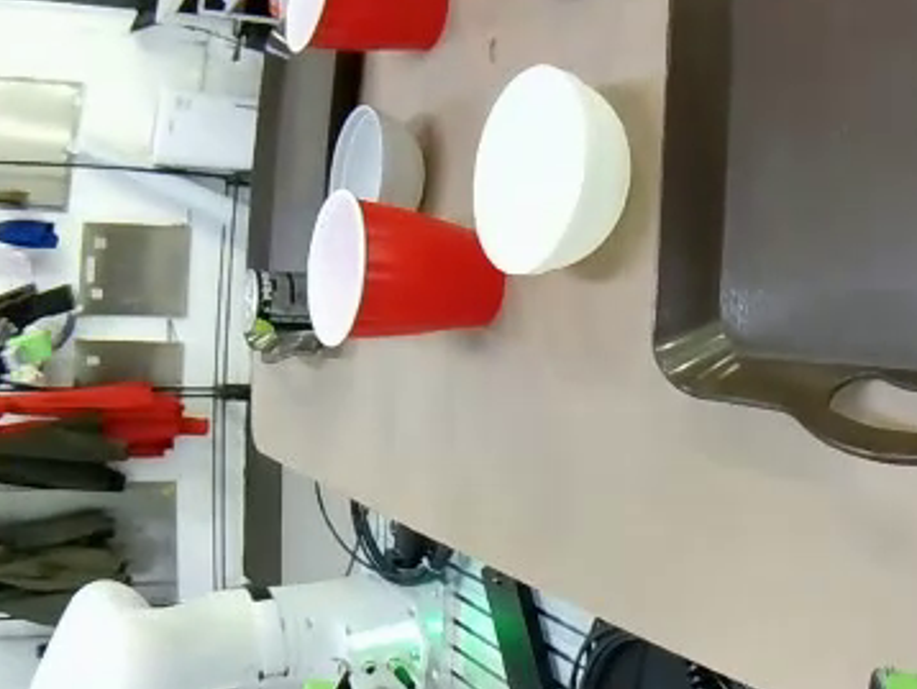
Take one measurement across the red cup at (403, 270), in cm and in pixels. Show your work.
Real size ≈ 7.8 cm
Edge pixels: (395, 209), (412, 333)
Size in pixels = √((412 - 395)² + (333 - 209)²) = 125 px
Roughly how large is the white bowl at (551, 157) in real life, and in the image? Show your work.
Real size ≈ 10.7 cm
Edge pixels: (553, 67), (553, 270)
Size in pixels = 270 - 67 = 203 px
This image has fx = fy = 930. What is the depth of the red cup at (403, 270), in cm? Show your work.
Depth = focal length · real size / size in pixels = 930 · 7.8 / 125 = 58.0 cm
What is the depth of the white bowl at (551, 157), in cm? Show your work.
Depth = focal length · real size / size in pixels = 930 · 10.7 / 203 = 49.0 cm
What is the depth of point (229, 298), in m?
4.01
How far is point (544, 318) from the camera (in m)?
0.56
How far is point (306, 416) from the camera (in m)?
0.95
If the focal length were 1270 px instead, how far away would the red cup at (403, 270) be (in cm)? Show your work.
Depth = focal length · real size / size in pixels = 1270 · 7.8 / 125 = 79.2 cm
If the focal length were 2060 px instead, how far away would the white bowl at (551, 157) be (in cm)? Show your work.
Depth = focal length · real size / size in pixels = 2060 · 10.7 / 203 = 108.6 cm
